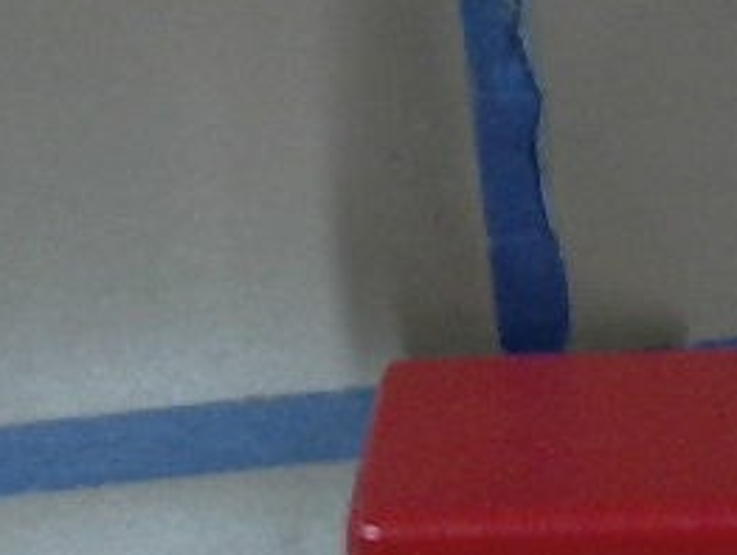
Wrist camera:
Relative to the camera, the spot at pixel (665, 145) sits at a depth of 17 cm.
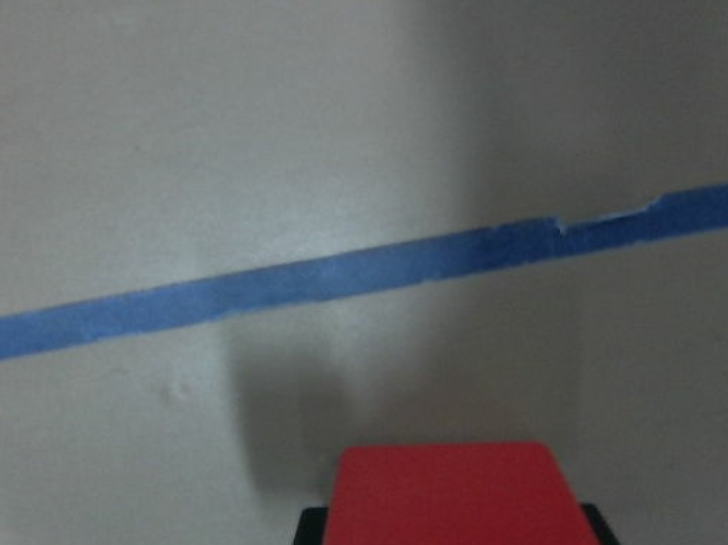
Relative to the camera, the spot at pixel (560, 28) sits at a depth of 14 cm.
